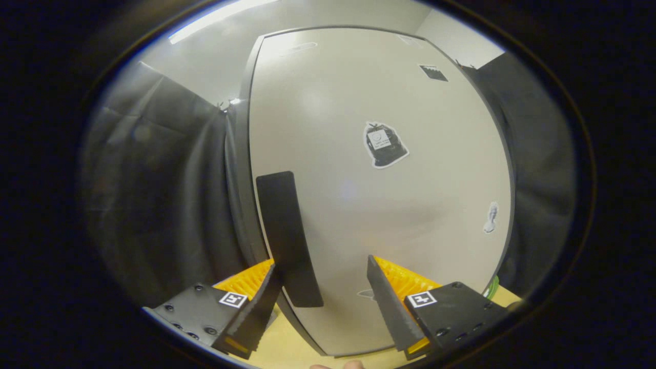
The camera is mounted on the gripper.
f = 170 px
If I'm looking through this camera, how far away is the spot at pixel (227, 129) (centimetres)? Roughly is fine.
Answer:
79 cm
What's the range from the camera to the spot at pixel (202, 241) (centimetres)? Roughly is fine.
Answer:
52 cm
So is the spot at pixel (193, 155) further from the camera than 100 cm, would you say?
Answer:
no
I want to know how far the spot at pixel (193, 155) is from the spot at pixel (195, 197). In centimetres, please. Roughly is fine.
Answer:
23 cm
